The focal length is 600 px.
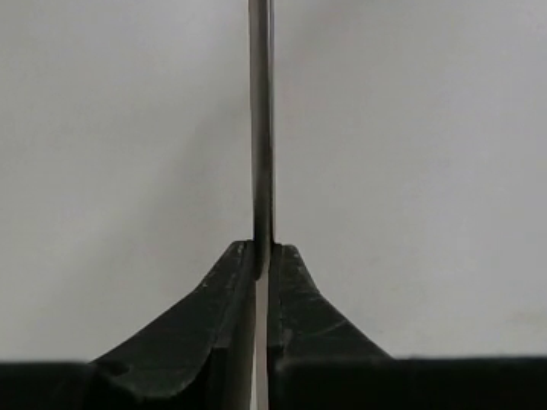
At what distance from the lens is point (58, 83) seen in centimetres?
21.8

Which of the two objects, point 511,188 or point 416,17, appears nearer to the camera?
point 416,17

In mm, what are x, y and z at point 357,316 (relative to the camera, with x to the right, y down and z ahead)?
(36, 48, 257)

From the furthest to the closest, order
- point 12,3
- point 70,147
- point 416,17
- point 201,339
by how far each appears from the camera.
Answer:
point 70,147
point 12,3
point 416,17
point 201,339

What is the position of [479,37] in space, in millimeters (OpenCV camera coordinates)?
(65, -53, 184)

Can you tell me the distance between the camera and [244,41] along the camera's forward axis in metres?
0.198

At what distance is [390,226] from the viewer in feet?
0.750

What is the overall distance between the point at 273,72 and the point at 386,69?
0.122ft

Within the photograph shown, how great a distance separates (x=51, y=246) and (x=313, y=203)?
120 mm

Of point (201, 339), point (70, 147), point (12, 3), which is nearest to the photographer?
point (201, 339)

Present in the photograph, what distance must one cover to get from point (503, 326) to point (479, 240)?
0.152 ft

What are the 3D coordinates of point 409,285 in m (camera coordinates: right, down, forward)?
(0.055, 0.033, 0.243)

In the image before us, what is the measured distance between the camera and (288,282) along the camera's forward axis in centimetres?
11.3

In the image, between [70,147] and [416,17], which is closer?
[416,17]

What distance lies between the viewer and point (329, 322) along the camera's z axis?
9.3 cm

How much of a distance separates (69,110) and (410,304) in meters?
0.156

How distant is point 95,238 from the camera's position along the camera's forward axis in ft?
0.843

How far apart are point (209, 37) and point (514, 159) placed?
0.113 meters

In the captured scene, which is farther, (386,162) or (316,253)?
(316,253)

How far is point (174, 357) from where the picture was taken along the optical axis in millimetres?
80

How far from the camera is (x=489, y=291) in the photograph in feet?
0.781

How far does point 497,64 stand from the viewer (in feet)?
0.617

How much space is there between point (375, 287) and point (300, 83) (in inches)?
3.66
